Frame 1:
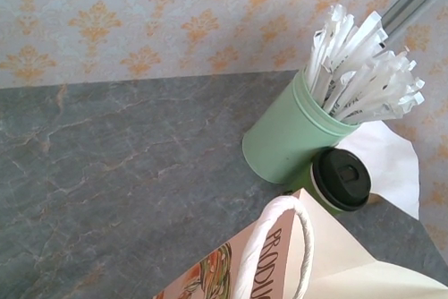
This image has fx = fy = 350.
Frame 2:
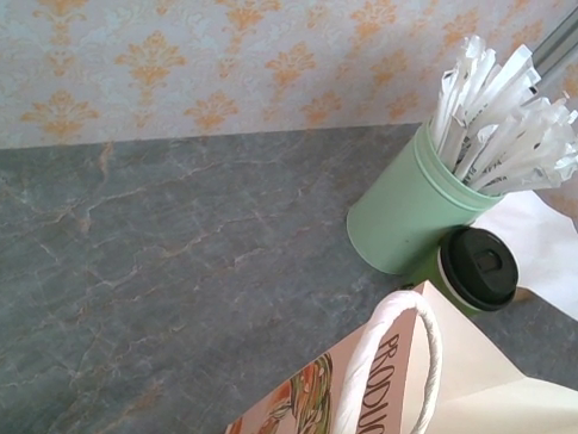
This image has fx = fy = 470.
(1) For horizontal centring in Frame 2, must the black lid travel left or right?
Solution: left
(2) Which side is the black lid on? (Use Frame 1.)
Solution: right
